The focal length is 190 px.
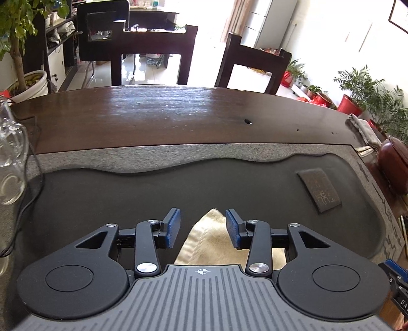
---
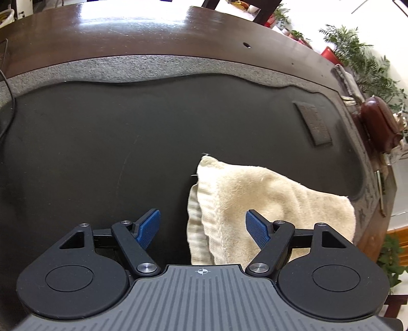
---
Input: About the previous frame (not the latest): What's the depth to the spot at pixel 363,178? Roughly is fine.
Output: 417 mm
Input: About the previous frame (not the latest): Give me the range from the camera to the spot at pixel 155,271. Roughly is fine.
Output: 60 mm
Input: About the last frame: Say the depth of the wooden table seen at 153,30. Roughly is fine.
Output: 247 mm
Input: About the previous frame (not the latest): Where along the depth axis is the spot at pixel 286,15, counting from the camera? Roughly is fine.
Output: 2306 mm
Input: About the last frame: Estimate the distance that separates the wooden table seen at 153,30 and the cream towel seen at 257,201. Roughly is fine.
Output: 300 mm
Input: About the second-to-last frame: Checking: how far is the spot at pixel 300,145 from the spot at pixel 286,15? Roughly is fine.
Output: 3450 mm
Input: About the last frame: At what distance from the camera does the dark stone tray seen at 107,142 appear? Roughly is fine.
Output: 167 mm
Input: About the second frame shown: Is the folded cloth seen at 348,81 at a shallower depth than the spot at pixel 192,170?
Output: No
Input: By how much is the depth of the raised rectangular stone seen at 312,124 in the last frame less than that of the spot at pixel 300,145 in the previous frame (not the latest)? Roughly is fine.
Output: 86 mm
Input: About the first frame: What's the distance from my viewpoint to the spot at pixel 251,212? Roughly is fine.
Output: 268 mm
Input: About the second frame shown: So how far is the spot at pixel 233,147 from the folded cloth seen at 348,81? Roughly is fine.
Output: 815 mm
